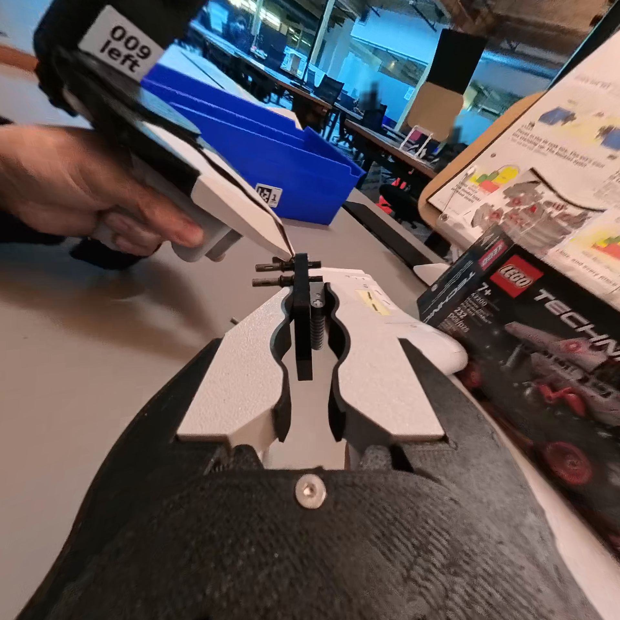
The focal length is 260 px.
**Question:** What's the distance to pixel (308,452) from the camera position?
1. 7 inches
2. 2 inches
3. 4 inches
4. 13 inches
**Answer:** 1.

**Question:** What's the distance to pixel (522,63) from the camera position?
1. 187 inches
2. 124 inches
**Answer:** 1.

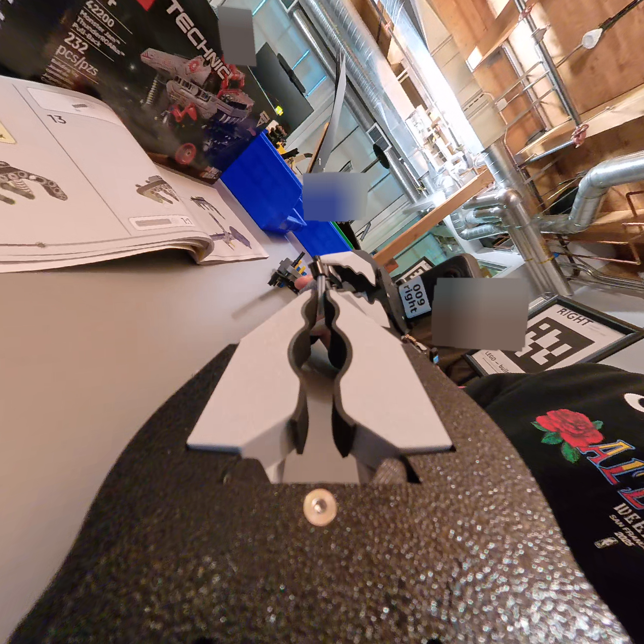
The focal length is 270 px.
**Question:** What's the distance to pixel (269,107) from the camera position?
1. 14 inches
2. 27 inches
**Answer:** 1.

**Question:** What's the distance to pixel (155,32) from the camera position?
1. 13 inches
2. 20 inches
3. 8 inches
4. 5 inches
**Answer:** 3.

